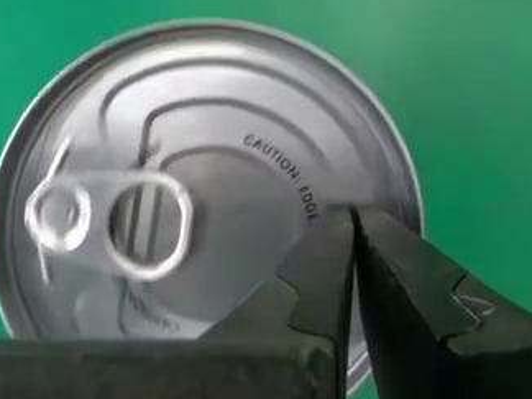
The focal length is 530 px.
1. wrist cam: the silver-lidded can at x=206, y=199 above or below the jaws' center line, how far
Use metres. Reply in plain English.
Approximately 0.004 metres up.
2. How far across, left or right, is the silver-lidded can at x=206, y=199 from the jaws, in metres? Reply in plain English.
From here, 0.031 metres to the left.
